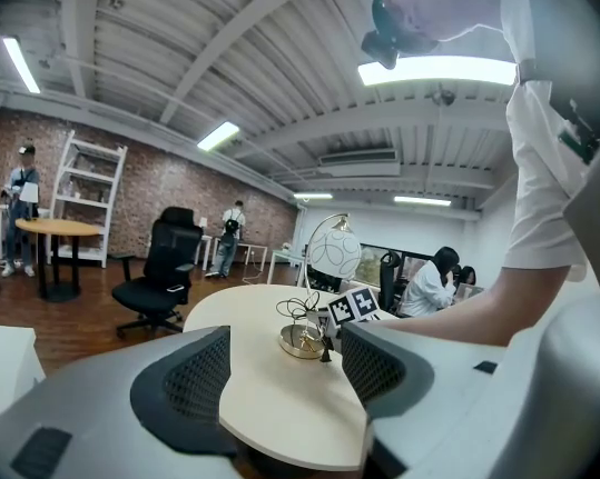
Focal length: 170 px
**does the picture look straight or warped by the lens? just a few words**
warped, fisheye-style distortion

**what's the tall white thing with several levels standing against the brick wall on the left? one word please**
shelf

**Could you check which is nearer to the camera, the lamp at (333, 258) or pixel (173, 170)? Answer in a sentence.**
I'd say the lamp at (333, 258).

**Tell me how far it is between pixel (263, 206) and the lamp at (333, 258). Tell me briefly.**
About 5.2 metres.

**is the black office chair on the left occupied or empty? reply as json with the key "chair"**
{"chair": "empty"}

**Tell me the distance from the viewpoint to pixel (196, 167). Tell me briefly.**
Maybe 3.4 metres.

